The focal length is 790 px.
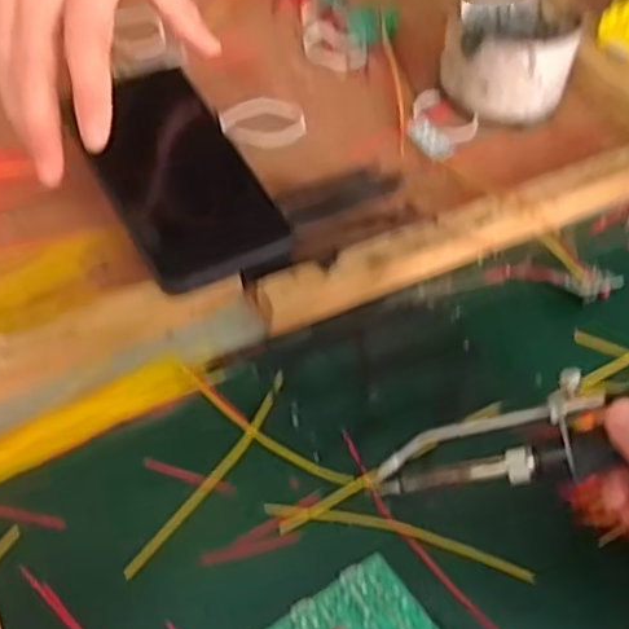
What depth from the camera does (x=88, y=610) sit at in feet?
1.097

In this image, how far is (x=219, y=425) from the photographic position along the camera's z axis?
1.287 ft

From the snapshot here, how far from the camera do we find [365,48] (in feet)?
1.904

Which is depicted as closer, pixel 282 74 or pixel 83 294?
pixel 83 294

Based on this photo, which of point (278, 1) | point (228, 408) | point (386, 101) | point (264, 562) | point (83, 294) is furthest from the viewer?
point (278, 1)

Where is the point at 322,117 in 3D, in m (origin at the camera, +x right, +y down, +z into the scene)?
(0.006, -0.127, 0.541)

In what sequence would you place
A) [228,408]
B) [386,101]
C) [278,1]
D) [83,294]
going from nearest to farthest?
1. [228,408]
2. [83,294]
3. [386,101]
4. [278,1]

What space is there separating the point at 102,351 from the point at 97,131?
0.380 feet

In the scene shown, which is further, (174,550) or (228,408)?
(228,408)

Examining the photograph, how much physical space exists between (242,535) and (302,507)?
30 millimetres

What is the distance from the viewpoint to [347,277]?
0.430 metres

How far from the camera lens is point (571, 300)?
440 mm

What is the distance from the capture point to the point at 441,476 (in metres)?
0.314

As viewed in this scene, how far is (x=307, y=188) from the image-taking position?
19.22 inches

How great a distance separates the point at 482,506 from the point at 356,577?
77 millimetres

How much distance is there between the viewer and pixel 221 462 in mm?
379

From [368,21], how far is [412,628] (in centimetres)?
43.3

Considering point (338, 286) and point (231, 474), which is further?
point (338, 286)

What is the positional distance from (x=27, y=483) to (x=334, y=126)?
0.298 metres

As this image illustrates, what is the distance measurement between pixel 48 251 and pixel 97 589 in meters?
0.202

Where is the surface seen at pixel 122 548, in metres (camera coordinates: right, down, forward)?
(-0.087, 0.106, 0.352)

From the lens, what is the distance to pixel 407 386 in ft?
1.358

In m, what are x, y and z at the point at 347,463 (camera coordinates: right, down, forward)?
(0.016, 0.073, 0.380)
